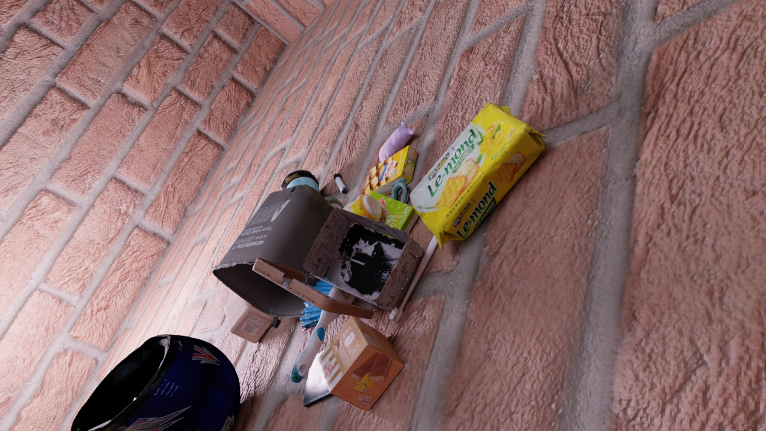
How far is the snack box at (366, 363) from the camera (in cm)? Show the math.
Endpoints: (381, 333), (335, 396)
True size ~ 12.2 cm
Size in the image = sqrt((381 - 335)**2 + (396 - 333)**2) = 78 px
Focal length ~ 550 px
Distance = focal length * true size / size in the image = 550 * 12.2 / 78 = 86.0 cm
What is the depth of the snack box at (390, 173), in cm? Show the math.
Endpoints: (363, 191), (417, 159)
True size ~ 13.9 cm
Size in the image = sqrt((417 - 363)**2 + (191 - 159)**2) = 63 px
Distance = focal length * true size / size in the image = 550 * 13.9 / 63 = 121.3 cm
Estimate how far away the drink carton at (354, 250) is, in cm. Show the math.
Endpoints: (339, 252), (373, 252)
True size ~ 6.8 cm
Size in the image = 373 - 339 = 34 px
Distance = focal length * true size / size in the image = 550 * 6.8 / 34 = 110.0 cm
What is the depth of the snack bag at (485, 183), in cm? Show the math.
Endpoints: (521, 120), (427, 228)
True size ~ 23.6 cm
Size in the image = sqrt((521 - 427)**2 + (228 - 120)**2) = 143 px
Distance = focal length * true size / size in the image = 550 * 23.6 / 143 = 90.8 cm
